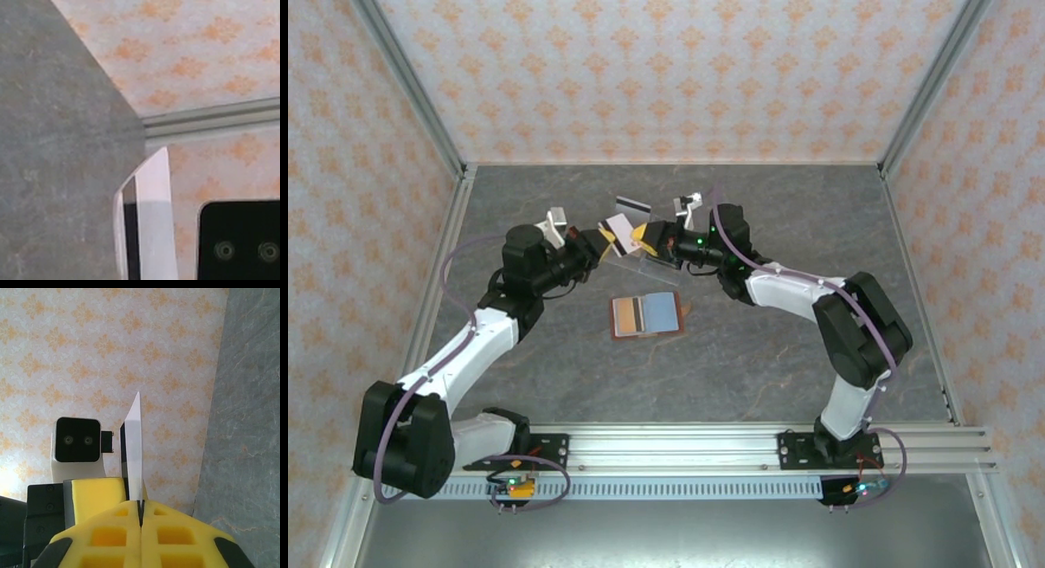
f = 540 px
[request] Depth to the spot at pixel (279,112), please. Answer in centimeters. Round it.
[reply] Somewhere near 88 cm.
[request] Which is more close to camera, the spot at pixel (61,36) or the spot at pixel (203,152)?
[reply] The spot at pixel (61,36), it seems.
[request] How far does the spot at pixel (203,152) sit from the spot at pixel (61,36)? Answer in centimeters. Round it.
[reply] Looks like 37 cm.
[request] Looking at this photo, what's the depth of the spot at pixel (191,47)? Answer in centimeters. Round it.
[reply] Looks like 76 cm.
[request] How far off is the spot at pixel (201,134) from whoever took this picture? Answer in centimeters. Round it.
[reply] Approximately 92 cm.
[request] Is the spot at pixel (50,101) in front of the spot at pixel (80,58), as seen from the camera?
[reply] yes
